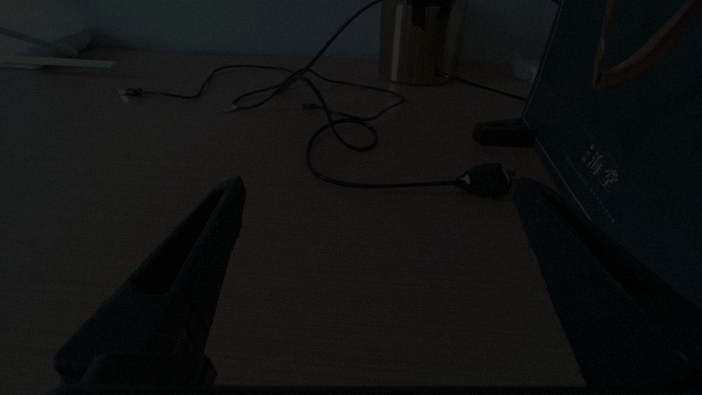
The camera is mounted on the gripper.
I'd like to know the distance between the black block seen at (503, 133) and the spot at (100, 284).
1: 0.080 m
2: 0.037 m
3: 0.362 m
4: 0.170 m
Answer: 3
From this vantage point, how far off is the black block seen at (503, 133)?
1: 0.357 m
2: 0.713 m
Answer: 1
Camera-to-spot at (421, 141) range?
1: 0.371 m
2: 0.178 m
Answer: 1
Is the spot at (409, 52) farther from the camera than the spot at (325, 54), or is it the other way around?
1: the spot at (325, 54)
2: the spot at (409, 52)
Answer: 1
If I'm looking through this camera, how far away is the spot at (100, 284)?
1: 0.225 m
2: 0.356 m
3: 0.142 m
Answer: 1
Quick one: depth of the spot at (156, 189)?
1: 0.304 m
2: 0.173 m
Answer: 1
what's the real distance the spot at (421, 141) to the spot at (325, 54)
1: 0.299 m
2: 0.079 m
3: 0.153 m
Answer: 1
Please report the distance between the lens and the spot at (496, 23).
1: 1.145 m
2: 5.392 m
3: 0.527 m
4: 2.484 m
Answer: 3
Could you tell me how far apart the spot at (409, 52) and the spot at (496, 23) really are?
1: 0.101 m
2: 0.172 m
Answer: 2
